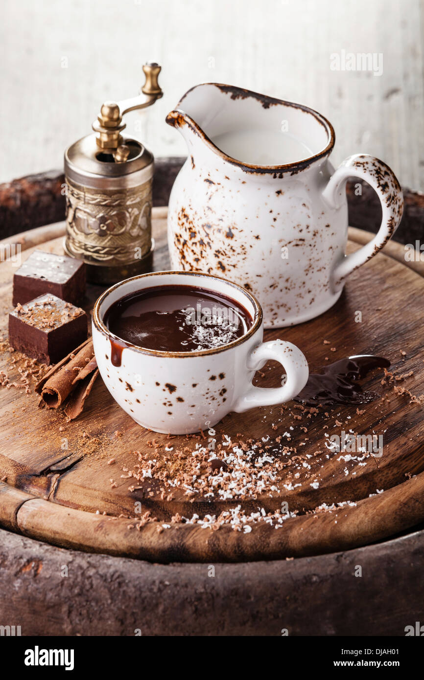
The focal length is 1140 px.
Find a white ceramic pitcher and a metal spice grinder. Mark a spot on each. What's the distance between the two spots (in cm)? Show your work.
White ceramic pitcher: pixel (269, 201), depth ≈ 60.8 cm
Metal spice grinder: pixel (112, 193), depth ≈ 65.3 cm
Offset in the image plane ≈ 8.8 cm
Depth offset = 65.3 - 60.8 = 4.5 cm
Straight-line distance = √(offset in the image plane² + depth offset²) = √(8.8² + 4.5²) = 9.9 cm
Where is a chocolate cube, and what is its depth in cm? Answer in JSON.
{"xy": [47, 328], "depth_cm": 60.0}
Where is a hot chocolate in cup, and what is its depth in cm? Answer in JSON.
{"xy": [186, 351], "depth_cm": 54.7}
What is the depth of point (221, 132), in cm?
66.6
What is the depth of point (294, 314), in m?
0.645
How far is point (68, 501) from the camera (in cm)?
53.7
